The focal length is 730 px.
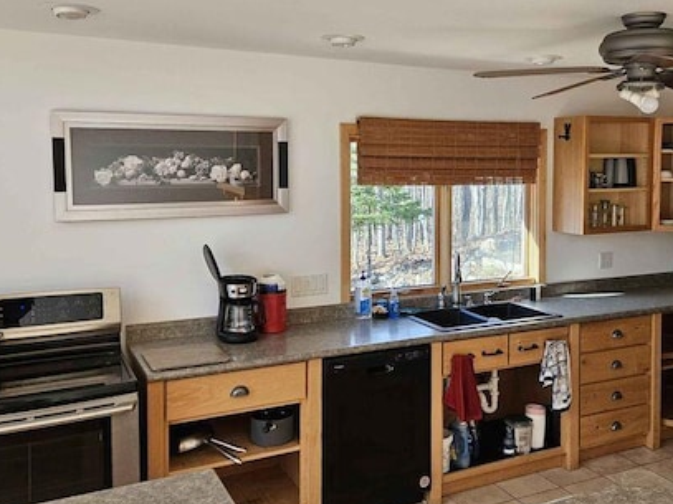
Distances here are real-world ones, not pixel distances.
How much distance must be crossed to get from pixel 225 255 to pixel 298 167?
57cm

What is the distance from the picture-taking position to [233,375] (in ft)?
10.2

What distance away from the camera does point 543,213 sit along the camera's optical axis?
436 centimetres

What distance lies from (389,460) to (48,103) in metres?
2.20

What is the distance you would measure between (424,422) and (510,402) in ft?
2.99

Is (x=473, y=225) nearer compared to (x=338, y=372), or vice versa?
(x=338, y=372)

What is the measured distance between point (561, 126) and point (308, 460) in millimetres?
2401

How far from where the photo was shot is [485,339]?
3.64 meters

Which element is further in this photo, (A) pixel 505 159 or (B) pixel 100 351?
(A) pixel 505 159

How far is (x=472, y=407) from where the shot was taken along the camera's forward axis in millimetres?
3548

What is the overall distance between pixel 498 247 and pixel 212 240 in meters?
1.75

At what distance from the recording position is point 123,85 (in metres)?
3.34

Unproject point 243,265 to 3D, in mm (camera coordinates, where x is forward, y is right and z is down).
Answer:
(3675, -450, 62)

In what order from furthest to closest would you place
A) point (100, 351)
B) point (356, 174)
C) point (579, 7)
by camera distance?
point (356, 174) → point (100, 351) → point (579, 7)

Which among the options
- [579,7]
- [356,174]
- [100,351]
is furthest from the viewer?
[356,174]

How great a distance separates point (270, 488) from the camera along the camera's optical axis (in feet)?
11.6

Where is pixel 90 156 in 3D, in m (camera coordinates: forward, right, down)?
(3.30, -1.07, -0.42)

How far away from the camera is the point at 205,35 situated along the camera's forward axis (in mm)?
3135

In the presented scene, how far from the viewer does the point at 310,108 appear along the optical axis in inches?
146

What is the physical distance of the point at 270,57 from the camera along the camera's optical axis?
11.8 ft

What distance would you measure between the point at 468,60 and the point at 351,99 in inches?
25.1

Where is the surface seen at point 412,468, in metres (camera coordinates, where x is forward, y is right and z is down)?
(3.55, 0.37, 1.03)

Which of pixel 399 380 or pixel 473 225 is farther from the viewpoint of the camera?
pixel 473 225
